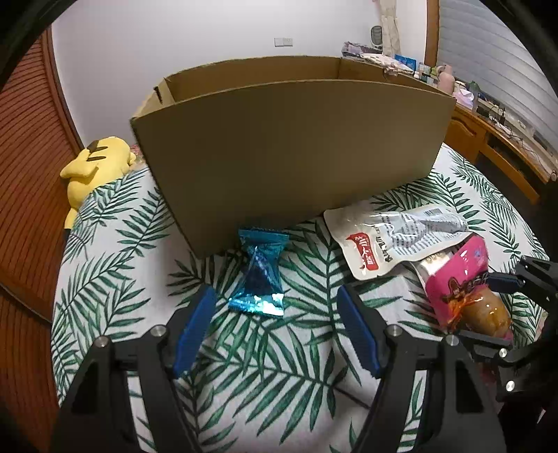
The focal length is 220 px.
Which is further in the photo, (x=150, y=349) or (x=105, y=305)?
(x=105, y=305)

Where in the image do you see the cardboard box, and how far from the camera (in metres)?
[289, 146], 0.123 metres

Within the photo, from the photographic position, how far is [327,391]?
0.103 metres

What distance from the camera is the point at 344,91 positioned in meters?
0.103

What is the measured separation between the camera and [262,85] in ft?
0.284

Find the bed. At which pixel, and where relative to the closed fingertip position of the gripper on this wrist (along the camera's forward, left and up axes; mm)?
(115, 264), offset (37, 160, 2)

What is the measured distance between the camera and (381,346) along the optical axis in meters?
0.067

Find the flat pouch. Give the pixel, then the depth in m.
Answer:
[394,240], 0.160 m

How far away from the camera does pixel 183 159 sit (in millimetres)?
101

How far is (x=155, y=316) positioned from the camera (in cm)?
13.7

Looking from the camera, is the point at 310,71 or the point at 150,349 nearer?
the point at 150,349

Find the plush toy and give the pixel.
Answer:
(93, 163)

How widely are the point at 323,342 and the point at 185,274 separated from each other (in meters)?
0.118

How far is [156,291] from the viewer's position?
0.493 ft

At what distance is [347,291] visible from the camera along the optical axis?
0.347ft

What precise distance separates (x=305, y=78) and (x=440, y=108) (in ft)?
0.771

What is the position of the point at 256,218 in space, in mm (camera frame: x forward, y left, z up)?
(162, 16, 10)

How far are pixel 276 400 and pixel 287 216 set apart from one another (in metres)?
0.138

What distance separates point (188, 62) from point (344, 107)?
1.849 meters

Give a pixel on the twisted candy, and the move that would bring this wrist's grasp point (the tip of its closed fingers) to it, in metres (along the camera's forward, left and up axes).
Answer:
[259,275], offset (0.014, 0.011, 0.005)

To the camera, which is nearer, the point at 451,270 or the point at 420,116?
the point at 451,270

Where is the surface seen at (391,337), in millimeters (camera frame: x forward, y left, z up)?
(68, -45, -42)
